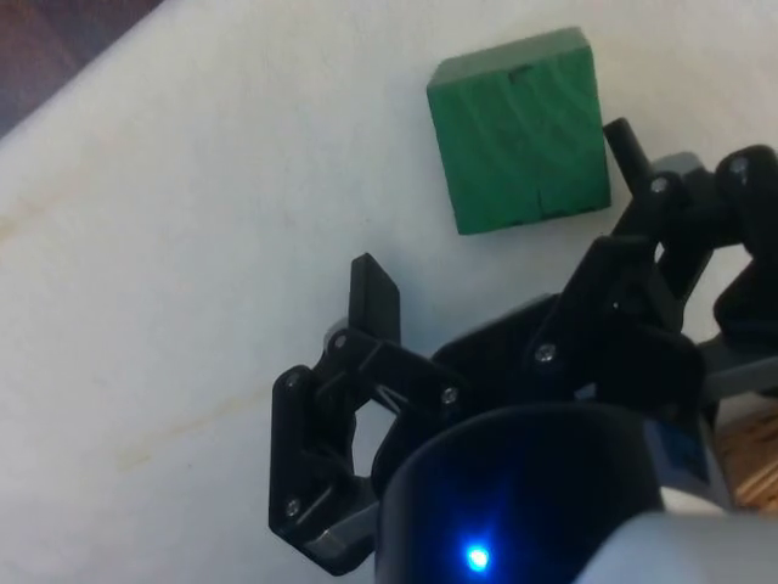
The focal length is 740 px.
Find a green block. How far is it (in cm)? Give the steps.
Location: (514, 108)
Opposite edges: (440, 149), (599, 115)
Apparent size = √((599 − 440)² + (149 − 115)²) = 163 px
Actual size ≈ 4.7 cm
Distance from the camera = focal length × actual size / apparent size = 740 × 4.7 / 163 = 21.3 cm
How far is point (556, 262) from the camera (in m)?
0.290
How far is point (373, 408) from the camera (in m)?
0.336
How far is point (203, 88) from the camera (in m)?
0.279
